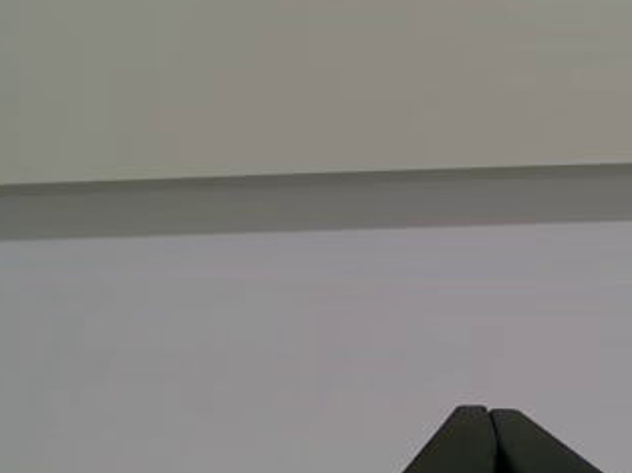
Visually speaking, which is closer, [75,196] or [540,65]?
[540,65]

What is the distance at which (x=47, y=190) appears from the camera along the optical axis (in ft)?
1.464

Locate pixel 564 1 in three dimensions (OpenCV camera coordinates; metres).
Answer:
(0.116, -0.110, 0.359)

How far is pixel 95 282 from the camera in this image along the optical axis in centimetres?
46.0

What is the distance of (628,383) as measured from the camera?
0.433 metres

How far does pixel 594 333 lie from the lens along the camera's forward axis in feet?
1.409

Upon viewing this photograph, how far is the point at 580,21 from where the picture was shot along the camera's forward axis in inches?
14.19

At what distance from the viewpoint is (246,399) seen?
1.528 feet

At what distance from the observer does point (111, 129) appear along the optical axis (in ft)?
1.340

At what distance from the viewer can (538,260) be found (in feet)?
1.395

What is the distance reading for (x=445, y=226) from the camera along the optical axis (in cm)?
42.8

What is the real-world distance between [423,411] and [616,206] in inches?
6.41

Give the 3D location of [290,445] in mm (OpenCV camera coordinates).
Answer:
(-15, 127, 469)

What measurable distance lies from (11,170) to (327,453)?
23.4 cm

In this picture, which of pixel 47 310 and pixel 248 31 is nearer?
pixel 248 31

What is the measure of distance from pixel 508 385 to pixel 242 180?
191 millimetres

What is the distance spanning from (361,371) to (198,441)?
0.360 feet

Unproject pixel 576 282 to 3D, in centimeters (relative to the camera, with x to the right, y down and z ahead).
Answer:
(14.7, 2.6, 42.5)

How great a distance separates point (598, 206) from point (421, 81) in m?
0.123

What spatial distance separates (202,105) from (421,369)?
0.189 meters

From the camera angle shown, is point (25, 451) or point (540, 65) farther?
point (25, 451)
